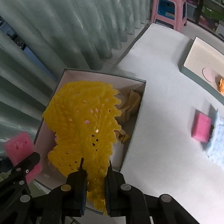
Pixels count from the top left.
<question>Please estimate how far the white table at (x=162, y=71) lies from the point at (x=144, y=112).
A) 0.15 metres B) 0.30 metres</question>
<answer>A)</answer>
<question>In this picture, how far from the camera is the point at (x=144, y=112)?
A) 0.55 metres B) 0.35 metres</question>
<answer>B)</answer>
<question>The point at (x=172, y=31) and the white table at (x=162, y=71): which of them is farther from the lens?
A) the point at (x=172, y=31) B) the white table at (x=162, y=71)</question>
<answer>A)</answer>
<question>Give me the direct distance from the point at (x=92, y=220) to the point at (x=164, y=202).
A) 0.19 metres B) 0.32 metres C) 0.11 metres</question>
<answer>B)</answer>
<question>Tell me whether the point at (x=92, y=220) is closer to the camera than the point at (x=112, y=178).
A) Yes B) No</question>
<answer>B)</answer>
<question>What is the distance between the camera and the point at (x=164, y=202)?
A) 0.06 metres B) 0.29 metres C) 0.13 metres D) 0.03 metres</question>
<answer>A)</answer>
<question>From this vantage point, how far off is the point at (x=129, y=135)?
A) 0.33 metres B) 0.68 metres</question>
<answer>A)</answer>
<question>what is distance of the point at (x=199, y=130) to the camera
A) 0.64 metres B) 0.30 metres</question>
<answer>B)</answer>
